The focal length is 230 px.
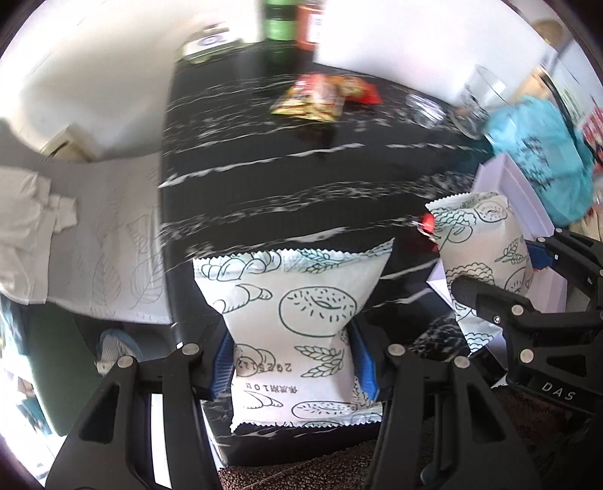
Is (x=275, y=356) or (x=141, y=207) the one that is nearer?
(x=275, y=356)

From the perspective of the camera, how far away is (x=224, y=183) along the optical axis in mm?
240

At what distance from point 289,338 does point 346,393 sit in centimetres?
3.8

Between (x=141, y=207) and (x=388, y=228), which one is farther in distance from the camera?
(x=141, y=207)

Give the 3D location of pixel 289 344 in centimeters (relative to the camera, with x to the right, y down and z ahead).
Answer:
(-0.3, 3.8, 8.6)

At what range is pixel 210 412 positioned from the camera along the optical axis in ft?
0.60

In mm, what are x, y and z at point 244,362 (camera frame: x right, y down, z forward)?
(-22, 48, 87)

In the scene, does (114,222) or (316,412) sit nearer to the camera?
(316,412)

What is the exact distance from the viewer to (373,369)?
7.2cm

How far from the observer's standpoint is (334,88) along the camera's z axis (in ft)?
0.82

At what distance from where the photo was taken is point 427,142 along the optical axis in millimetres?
265

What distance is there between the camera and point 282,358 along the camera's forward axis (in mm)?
85

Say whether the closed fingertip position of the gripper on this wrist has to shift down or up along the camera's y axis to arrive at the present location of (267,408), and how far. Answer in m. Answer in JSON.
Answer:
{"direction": "down", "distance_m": 0.038}

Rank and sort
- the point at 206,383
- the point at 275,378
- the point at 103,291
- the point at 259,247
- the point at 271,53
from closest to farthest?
the point at 206,383, the point at 275,378, the point at 259,247, the point at 271,53, the point at 103,291

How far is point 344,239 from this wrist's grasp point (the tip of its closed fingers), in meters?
0.12

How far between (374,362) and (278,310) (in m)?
0.04

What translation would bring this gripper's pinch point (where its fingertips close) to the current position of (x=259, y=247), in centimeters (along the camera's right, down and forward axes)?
(-3.7, -3.5, 9.5)

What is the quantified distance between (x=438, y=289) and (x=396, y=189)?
0.409ft

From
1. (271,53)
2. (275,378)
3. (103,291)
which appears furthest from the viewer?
(103,291)

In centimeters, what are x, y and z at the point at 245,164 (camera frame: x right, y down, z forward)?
(-5.9, -9.4, 24.6)

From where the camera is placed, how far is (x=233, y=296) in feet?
0.30

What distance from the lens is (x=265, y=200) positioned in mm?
237

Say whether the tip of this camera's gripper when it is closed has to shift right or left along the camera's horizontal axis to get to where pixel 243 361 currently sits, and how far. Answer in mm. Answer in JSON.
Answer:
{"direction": "left", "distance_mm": 22}

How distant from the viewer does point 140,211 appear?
1.690 feet

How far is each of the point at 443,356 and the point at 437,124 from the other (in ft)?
1.09

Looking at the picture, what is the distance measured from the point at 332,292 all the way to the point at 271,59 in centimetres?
40.0

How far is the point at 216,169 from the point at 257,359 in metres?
0.22
